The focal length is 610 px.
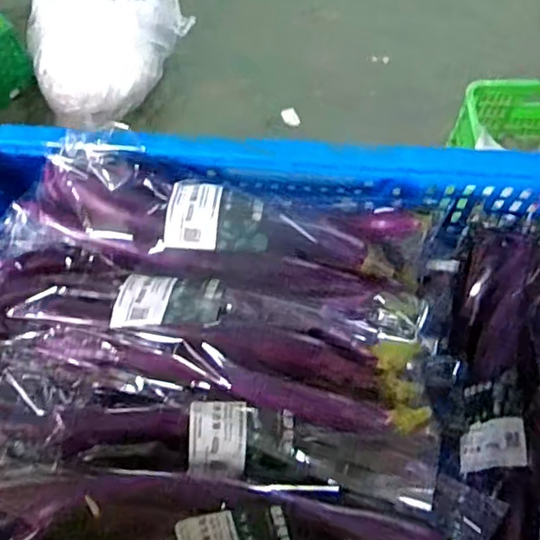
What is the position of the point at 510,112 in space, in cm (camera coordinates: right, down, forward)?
(65.4, -43.0, 166.2)

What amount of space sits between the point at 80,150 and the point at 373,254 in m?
0.26

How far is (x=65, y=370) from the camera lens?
0.47 meters

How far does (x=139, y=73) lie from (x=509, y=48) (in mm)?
1255

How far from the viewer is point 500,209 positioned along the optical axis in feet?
1.77

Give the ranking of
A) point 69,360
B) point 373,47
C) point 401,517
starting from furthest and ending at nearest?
1. point 373,47
2. point 69,360
3. point 401,517

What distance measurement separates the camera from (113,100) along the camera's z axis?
176.5 cm

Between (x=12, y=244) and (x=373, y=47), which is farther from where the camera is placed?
(x=373, y=47)

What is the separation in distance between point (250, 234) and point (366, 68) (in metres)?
1.75

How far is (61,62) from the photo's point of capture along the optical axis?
70.17 inches

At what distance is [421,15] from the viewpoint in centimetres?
219.5

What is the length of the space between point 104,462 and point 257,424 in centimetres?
11.4

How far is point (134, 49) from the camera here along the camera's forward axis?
173.5 cm

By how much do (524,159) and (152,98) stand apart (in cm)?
167.1

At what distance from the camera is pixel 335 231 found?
0.49 meters

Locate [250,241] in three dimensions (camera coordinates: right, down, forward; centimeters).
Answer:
(-1.6, -2.2, 47.1)

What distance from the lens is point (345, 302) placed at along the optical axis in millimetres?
458

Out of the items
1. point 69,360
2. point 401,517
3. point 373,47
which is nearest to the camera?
point 401,517

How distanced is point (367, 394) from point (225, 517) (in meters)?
0.13

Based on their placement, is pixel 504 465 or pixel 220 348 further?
pixel 504 465

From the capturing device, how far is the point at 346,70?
205.9 cm

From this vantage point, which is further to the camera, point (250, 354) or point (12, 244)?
point (12, 244)

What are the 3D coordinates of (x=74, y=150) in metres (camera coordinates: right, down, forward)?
(-0.166, -0.101, 0.509)
